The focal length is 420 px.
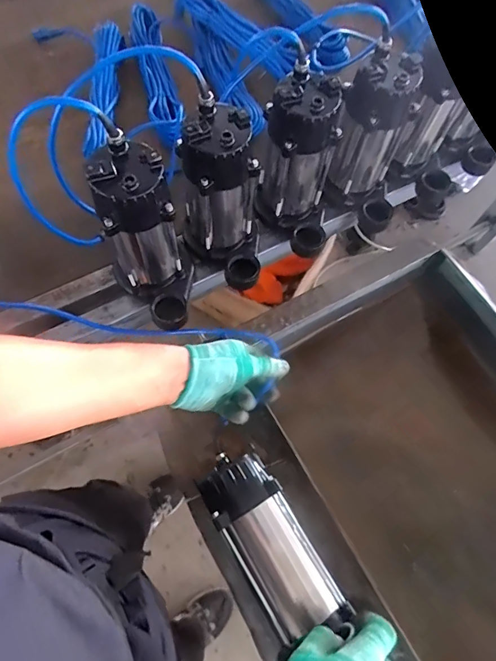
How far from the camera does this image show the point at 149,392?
42.6 cm

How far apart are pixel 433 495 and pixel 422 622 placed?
198 mm

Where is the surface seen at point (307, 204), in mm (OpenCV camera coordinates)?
(98, -209, 697)

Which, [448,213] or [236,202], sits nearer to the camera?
[236,202]

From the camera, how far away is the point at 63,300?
66.0 cm

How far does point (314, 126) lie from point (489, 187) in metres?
1.401

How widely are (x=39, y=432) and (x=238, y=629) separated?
3.450ft

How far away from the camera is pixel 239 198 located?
24.51 inches

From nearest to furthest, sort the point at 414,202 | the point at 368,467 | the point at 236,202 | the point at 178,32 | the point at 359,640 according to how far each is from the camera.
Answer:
1. the point at 359,640
2. the point at 236,202
3. the point at 368,467
4. the point at 178,32
5. the point at 414,202

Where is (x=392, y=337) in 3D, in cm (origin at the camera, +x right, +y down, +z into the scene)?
(28.7, 1.4, 83.9)

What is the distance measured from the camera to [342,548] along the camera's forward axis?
545 mm

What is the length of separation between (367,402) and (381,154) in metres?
0.466

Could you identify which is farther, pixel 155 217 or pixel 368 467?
pixel 368 467

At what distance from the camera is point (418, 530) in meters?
0.741

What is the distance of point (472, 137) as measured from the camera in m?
0.784

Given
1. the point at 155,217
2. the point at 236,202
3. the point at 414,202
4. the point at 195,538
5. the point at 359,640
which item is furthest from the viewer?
the point at 414,202

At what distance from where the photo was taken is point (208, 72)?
2.804 ft

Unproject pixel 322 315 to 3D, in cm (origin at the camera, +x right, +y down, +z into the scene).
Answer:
(12.5, -2.6, 71.0)

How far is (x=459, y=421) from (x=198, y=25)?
925 millimetres

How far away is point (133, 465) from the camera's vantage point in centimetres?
134.9

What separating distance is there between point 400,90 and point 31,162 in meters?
0.645

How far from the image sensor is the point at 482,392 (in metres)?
0.775

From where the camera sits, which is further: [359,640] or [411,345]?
[411,345]
